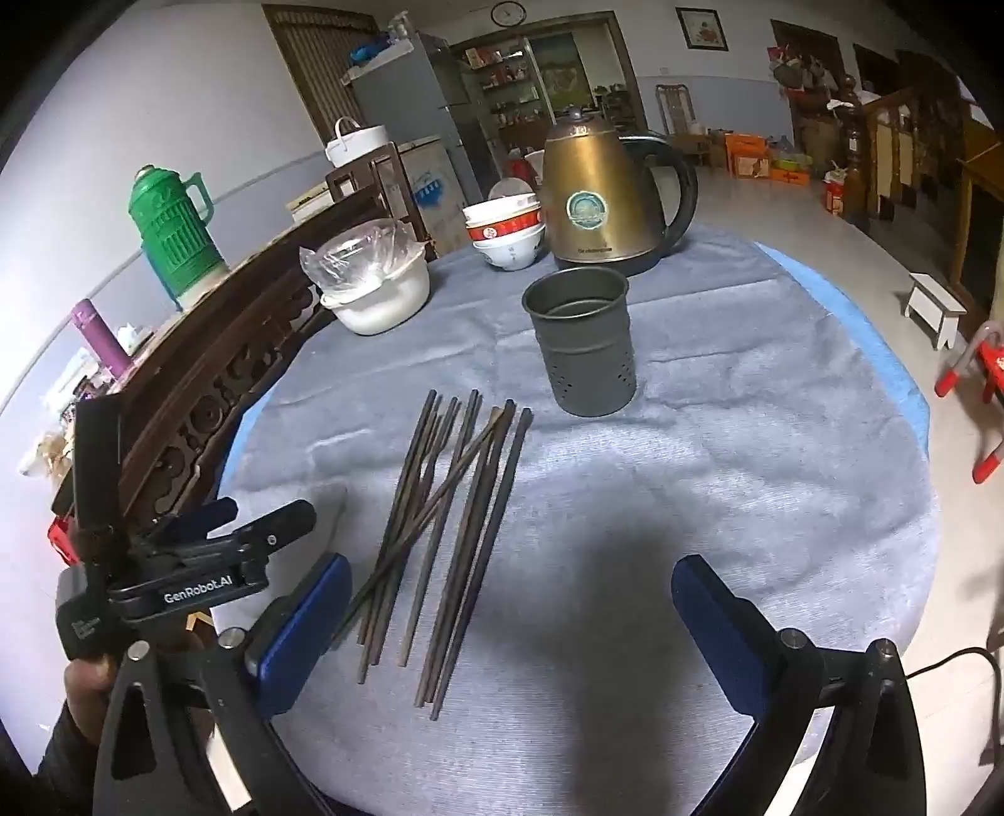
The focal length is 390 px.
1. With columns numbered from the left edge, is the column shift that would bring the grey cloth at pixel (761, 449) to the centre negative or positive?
Negative.
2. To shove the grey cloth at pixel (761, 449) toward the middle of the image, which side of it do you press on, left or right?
Right.
